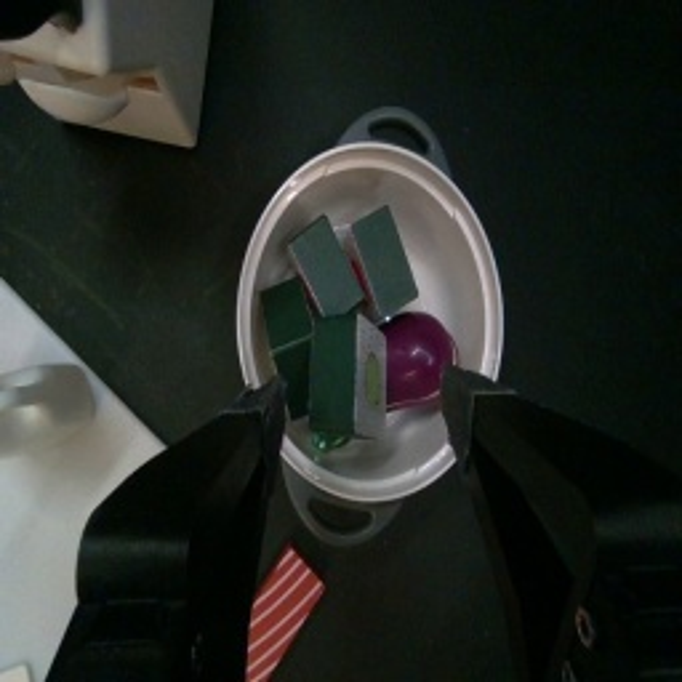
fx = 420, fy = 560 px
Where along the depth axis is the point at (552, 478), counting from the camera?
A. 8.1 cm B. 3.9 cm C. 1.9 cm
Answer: A. 8.1 cm
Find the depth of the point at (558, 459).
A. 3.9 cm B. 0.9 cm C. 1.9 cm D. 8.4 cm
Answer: D. 8.4 cm
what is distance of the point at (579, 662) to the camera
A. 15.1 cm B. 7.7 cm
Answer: B. 7.7 cm
